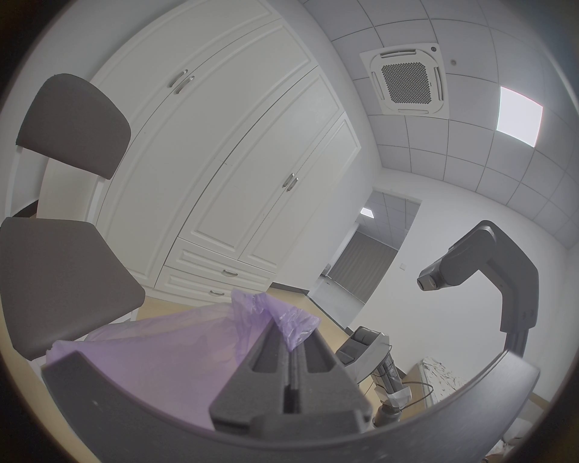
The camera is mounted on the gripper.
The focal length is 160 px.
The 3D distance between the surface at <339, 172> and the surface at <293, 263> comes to 1.42 metres.
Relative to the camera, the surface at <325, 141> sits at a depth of 1.00 metres.
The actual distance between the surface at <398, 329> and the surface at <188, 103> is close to 2.94 metres.
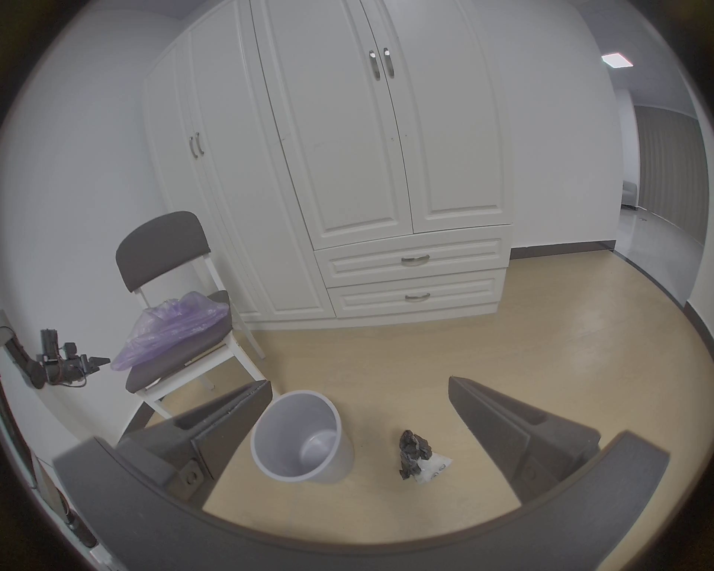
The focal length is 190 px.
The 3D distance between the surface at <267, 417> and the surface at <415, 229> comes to 0.76 metres.
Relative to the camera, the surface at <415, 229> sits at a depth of 0.68 metres.
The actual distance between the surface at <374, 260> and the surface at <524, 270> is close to 1.10 metres.
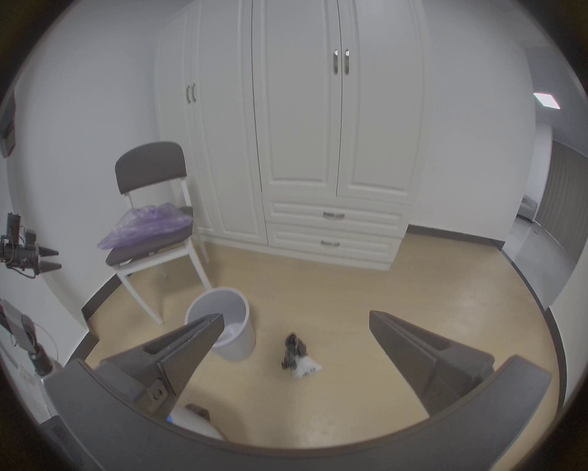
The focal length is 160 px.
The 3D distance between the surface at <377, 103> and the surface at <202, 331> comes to 0.82 metres.
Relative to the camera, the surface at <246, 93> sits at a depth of 0.58 metres.
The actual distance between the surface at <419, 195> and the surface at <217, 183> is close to 1.54 metres.
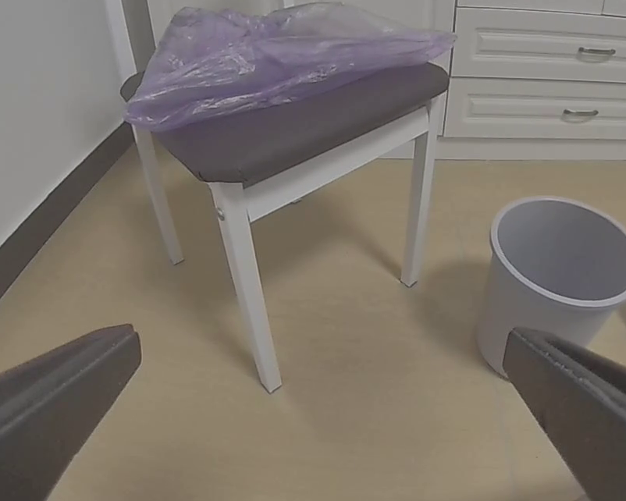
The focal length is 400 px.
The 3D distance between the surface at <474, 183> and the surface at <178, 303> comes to 0.79 metres.
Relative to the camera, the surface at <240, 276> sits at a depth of 0.48 metres.
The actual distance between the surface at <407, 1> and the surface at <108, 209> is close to 0.94 metres.
